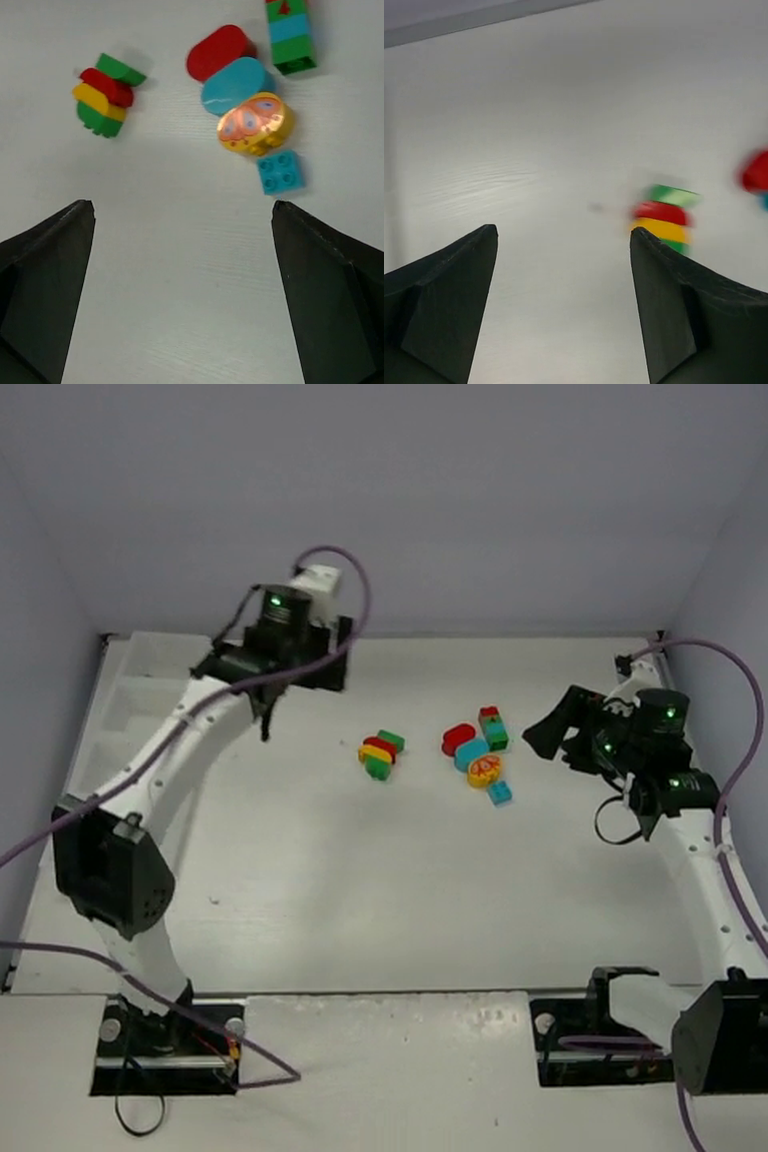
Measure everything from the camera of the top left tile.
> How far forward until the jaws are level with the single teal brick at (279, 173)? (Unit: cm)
12.1 cm
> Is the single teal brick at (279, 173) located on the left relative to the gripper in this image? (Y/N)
N
